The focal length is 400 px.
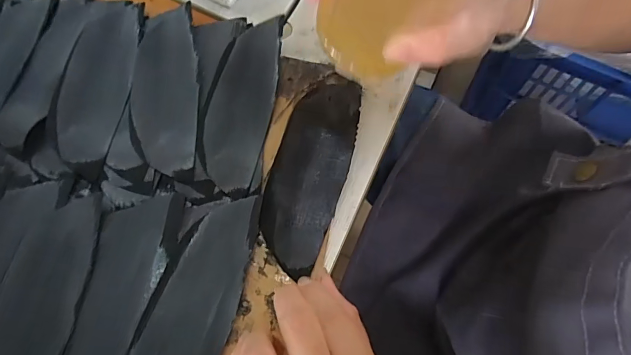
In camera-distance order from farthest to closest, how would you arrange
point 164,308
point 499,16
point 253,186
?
point 253,186
point 164,308
point 499,16

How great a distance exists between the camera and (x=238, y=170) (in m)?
0.262

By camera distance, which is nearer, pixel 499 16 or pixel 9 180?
pixel 499 16

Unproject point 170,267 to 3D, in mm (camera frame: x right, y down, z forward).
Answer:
(-85, 53, 236)

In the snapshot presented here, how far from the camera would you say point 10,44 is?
0.947 ft

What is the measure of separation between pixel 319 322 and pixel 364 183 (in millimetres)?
109

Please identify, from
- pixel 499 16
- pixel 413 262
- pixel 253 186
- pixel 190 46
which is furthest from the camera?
pixel 413 262

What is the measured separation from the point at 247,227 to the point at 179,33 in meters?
0.156

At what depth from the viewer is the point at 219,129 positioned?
0.271 meters

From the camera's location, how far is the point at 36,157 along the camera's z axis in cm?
25.5

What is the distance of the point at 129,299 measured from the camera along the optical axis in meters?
0.225

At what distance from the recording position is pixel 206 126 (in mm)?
271

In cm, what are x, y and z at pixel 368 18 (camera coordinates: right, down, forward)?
(2.9, -8.5, 21.4)

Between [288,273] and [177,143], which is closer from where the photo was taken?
[288,273]

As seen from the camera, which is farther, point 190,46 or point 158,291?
point 190,46

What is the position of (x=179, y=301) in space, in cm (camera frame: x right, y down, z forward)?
(-7.8, 7.1, 23.1)

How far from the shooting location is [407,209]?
422 millimetres

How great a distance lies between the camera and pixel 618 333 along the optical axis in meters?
0.197

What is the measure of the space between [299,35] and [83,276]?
22.9 cm

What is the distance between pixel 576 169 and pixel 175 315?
284 millimetres

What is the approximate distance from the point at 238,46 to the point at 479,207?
281 millimetres

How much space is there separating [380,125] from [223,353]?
180 millimetres

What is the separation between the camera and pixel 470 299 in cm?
36.9
